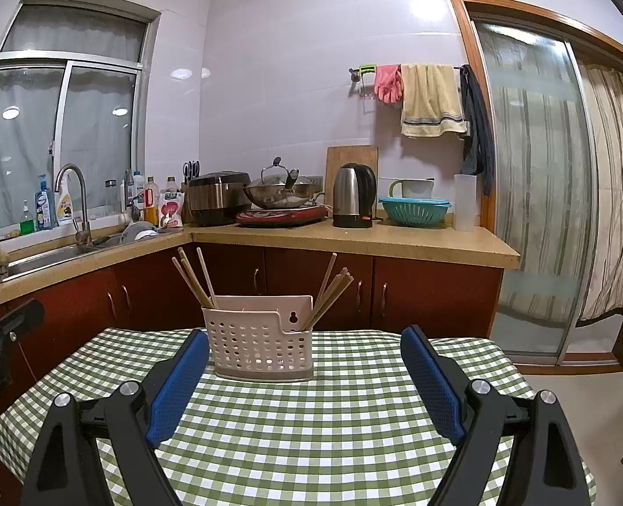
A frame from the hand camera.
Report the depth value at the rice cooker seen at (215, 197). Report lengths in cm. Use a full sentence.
Seen from the camera, the rice cooker seen at (215, 197) lies at a depth of 109.1 centimeters.
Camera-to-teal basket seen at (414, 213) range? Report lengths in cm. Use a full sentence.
The distance between the lens and the teal basket seen at (414, 213) is 91.4 centimeters.
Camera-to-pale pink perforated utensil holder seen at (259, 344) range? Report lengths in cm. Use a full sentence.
The camera depth at the pale pink perforated utensil holder seen at (259, 344) is 41.7 centimeters.
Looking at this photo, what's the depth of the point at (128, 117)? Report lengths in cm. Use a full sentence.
From the lens, the point at (128, 117) is about 125.9 centimeters away.
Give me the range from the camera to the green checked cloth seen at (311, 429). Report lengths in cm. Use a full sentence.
The image puts the green checked cloth seen at (311, 429) at a depth of 32.7 centimeters.
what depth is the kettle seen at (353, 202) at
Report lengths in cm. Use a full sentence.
In this image, the depth of the kettle seen at (353, 202) is roughly 92.0 centimeters.
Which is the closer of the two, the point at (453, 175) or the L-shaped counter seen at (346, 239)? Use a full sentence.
Out of the point at (453, 175) and the L-shaped counter seen at (346, 239), closest to the camera is the L-shaped counter seen at (346, 239).
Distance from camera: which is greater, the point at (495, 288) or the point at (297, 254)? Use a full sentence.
From the camera's viewpoint, the farther of the point at (495, 288) and the point at (297, 254) is the point at (297, 254).
